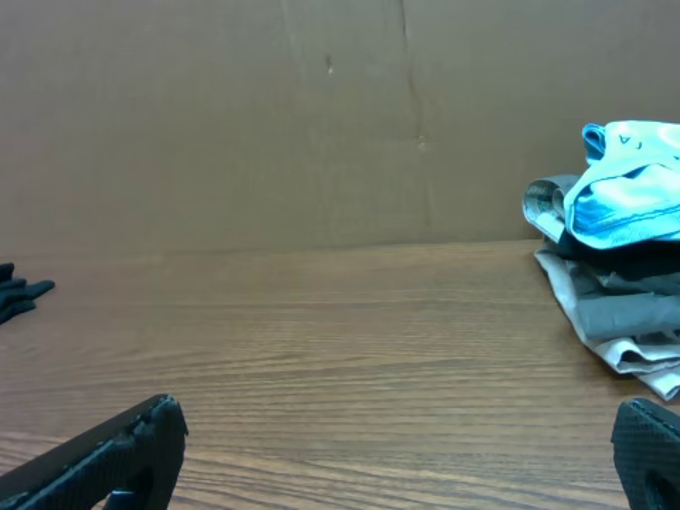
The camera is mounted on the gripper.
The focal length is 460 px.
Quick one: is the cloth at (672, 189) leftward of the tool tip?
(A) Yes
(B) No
B
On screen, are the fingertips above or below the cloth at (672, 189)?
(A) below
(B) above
A
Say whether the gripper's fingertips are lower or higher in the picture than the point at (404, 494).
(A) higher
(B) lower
A
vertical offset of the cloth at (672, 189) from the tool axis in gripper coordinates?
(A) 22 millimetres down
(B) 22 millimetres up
A
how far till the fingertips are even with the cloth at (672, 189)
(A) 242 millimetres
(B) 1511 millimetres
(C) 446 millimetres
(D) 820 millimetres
A
